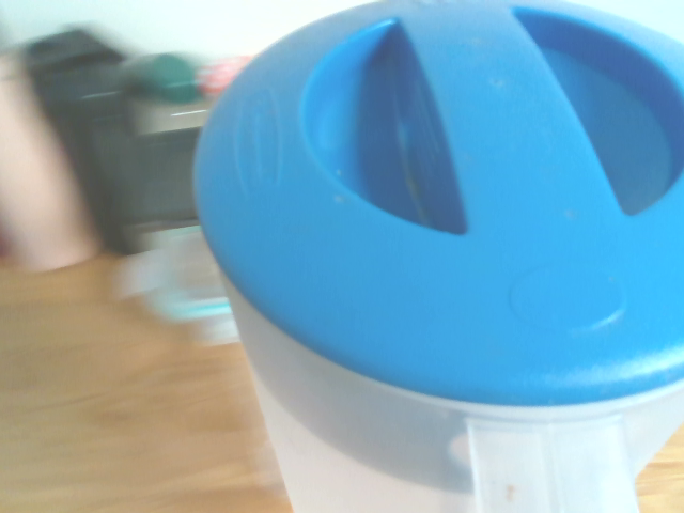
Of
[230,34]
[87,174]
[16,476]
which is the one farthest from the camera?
[230,34]

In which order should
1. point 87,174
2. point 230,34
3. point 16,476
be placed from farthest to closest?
point 230,34 → point 87,174 → point 16,476

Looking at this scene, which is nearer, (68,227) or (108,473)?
(108,473)

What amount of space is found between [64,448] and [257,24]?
1.477 feet

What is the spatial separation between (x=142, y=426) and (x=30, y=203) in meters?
0.22

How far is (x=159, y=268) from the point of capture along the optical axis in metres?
0.63

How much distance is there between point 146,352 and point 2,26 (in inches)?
13.77

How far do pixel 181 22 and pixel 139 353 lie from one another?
33.9 centimetres

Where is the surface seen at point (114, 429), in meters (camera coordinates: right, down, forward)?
(-0.183, 0.143, 0.522)

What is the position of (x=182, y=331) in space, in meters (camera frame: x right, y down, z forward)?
(-0.147, 0.074, 0.592)

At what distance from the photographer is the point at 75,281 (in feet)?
2.06

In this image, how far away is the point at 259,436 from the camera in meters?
0.53

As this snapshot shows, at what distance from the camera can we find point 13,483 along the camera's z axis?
485mm

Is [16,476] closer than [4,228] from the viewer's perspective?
Yes

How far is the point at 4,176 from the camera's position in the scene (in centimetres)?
54.4

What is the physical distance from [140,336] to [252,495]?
18.2cm

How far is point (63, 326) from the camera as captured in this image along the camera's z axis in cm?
58.8

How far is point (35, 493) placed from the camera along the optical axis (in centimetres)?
48.1

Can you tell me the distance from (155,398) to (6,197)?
216 millimetres

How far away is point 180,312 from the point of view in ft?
1.98

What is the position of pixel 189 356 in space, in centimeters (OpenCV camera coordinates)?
(-13.6, 9.4, 57.4)

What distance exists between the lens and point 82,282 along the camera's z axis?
626mm

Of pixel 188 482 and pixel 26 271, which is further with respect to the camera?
pixel 26 271
